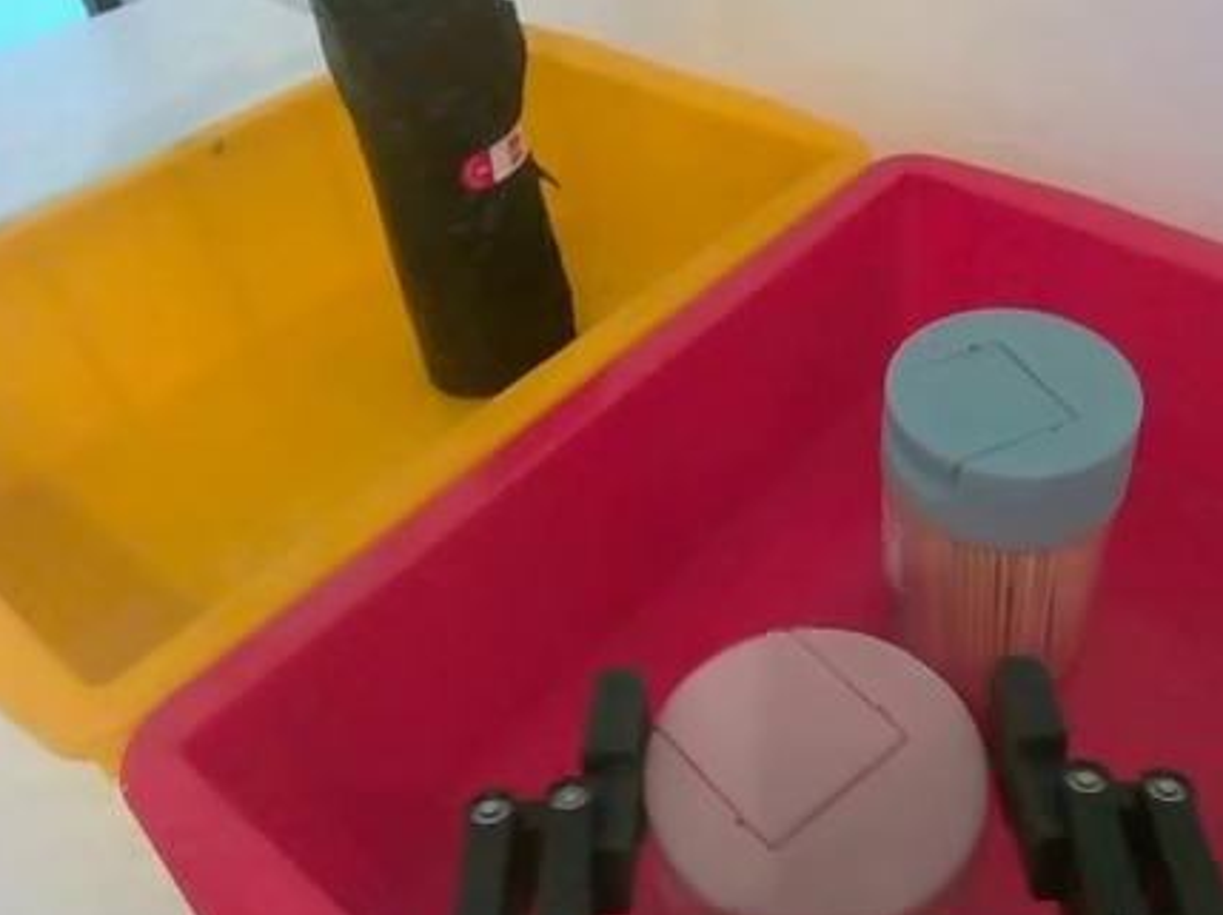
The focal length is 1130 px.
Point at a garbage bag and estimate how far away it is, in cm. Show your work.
Location: (417, 78)
Edges: (345, 106), (527, 47)
Apparent span = sqrt((527 - 345)^2 + (106 - 47)^2) = 191 px
Physical span ≈ 4.8 cm
Distance from the camera = focal length * physical span / apparent span = 1130 * 4.8 / 191 = 28.4 cm
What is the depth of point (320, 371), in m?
0.358
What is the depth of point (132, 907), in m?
0.235
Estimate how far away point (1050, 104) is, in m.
0.339
